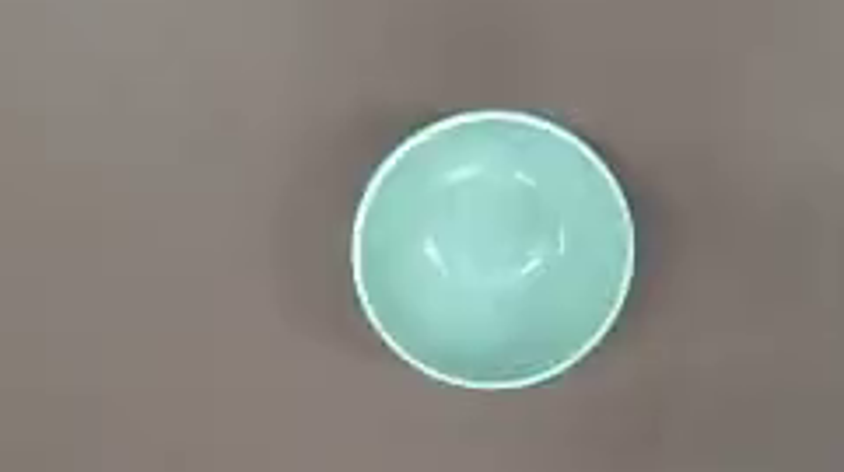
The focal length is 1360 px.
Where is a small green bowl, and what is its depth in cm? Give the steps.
Location: (495, 222)
Endpoints: (351, 251), (632, 251)
Size in the image = 632 - 351 = 281 px
Actual size: about 12.3 cm
Depth = focal length * actual size / size in the image = 1360 * 12.3 / 281 = 59.5 cm
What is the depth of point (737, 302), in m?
0.640
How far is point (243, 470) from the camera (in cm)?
65.2
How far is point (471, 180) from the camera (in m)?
0.609
